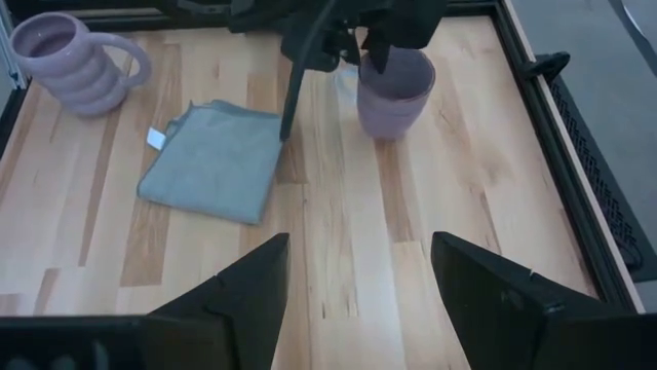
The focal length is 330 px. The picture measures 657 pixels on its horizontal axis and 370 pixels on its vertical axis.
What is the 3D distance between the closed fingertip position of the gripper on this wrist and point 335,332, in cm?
28.0

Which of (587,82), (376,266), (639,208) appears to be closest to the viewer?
(376,266)

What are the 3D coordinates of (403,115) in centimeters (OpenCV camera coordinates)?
(8.4, -8.1, 37.6)

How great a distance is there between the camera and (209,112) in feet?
1.488

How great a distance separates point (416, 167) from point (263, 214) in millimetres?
206

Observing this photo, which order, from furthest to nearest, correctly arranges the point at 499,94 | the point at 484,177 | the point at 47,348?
the point at 499,94 → the point at 484,177 → the point at 47,348

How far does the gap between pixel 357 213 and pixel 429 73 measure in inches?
7.13

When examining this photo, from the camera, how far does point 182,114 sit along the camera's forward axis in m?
0.467

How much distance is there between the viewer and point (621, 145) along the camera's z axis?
4.870 feet

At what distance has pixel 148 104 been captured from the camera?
475 millimetres

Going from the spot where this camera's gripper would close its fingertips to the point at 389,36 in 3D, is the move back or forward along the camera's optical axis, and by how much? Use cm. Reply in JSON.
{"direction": "forward", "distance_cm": 19.7}

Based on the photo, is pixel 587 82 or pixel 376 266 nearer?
pixel 376 266

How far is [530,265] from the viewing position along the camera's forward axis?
0.385 meters

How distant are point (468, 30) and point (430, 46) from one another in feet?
0.255

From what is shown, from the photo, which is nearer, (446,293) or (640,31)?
(446,293)

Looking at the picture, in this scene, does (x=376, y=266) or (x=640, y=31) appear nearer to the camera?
(x=376, y=266)

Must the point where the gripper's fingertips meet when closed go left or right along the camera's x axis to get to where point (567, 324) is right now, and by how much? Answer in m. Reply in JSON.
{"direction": "right", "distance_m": 0.028}

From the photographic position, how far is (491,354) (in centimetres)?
7.5

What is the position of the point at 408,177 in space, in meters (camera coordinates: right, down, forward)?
(0.102, -0.013, 0.431)

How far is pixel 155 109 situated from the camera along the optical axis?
18.57 inches

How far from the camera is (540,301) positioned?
0.061 metres

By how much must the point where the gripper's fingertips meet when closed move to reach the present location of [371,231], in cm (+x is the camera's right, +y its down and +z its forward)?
(4.0, 3.5, 29.1)

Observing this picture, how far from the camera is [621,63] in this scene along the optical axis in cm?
168.8

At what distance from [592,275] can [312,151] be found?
36.3 centimetres

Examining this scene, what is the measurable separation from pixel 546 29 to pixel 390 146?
1904mm

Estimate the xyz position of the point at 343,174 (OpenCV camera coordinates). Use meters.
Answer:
(0.018, -0.017, 0.432)

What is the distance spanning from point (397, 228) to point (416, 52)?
20.5cm
